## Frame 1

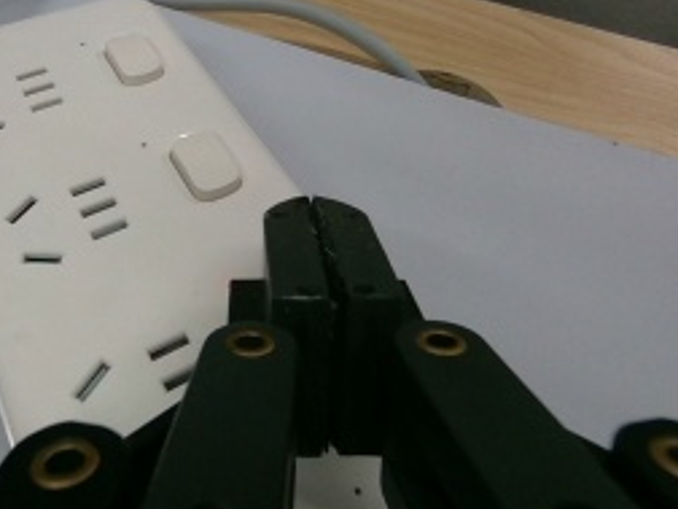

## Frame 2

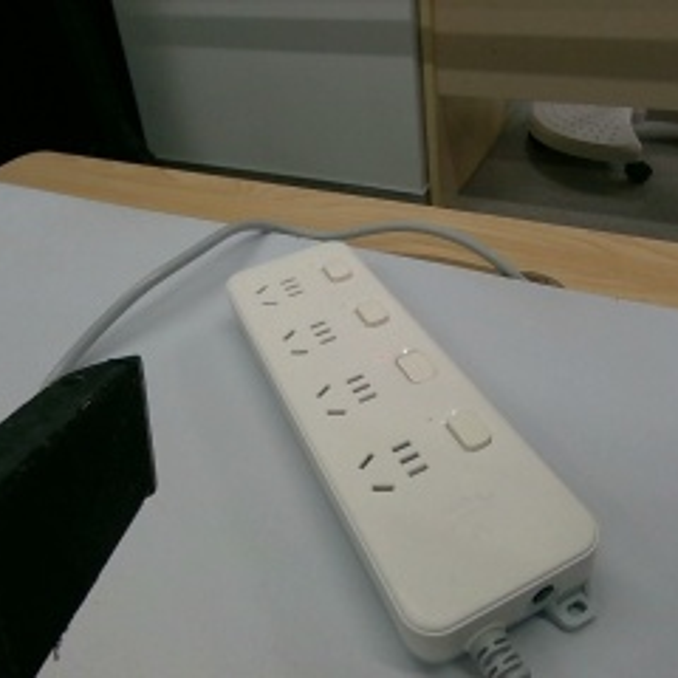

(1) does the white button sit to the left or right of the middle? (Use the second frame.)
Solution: right
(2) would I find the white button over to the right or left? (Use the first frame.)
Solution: left
